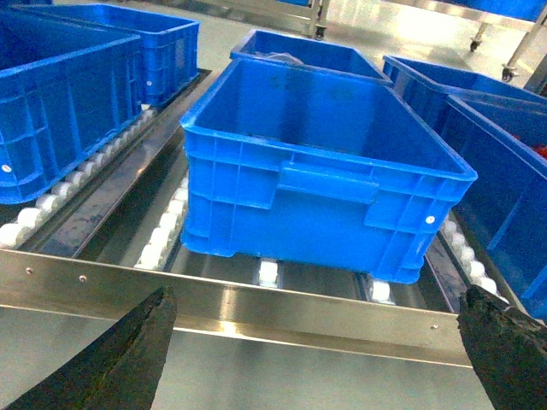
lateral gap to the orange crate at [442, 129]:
orange crate not found
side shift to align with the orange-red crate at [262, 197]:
not in frame
